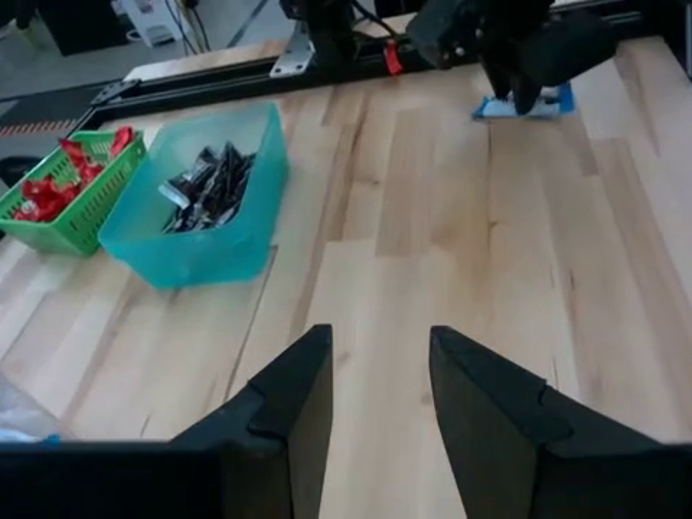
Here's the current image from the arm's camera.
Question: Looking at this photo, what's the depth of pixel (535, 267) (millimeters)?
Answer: 329 mm

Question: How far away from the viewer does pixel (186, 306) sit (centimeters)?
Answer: 38.6 cm

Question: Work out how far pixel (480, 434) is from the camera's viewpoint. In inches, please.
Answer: 3.0 in

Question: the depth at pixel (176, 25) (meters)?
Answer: 3.447 m

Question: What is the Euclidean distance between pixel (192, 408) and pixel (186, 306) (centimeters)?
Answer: 9.7 cm

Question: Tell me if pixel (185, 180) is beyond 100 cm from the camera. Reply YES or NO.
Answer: NO

